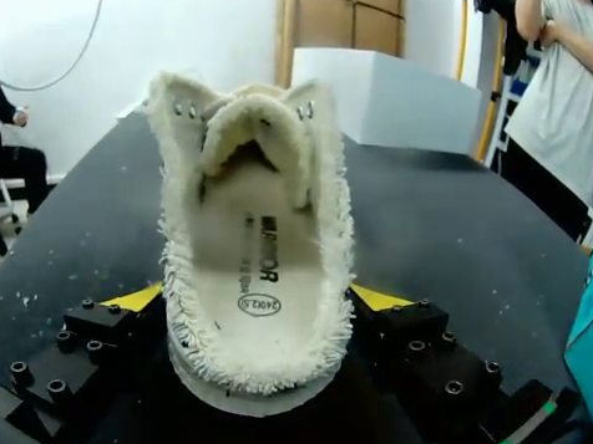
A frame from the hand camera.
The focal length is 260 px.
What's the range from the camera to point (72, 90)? Roughly 38.9 inches
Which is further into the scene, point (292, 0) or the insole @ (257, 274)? Point (292, 0)
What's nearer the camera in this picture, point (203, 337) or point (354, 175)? Point (203, 337)
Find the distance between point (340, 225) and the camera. Roughly 4.0 inches
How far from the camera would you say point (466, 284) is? Roughly 6.3 inches
